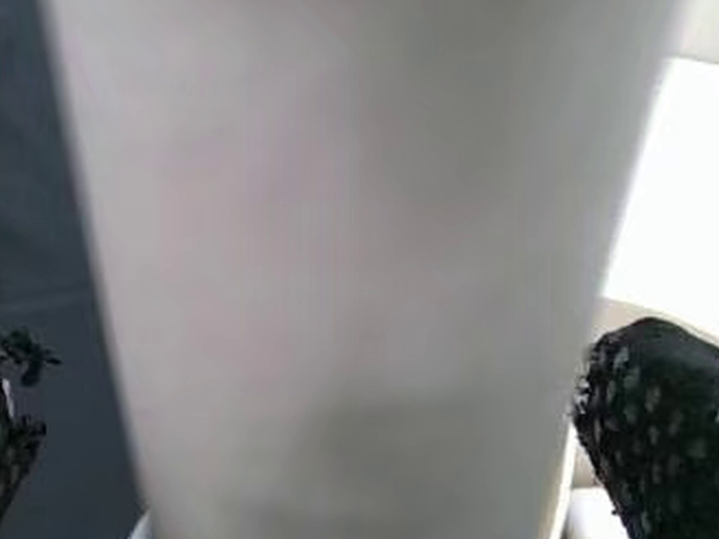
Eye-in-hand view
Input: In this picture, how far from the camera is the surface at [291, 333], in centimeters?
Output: 5.4 cm
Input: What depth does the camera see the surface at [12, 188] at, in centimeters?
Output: 23.5 cm
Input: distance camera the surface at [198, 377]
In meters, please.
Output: 0.062 m
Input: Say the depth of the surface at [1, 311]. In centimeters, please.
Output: 19.9 cm
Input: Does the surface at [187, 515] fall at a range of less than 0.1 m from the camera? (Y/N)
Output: Y
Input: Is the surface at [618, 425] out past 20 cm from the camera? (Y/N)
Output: N
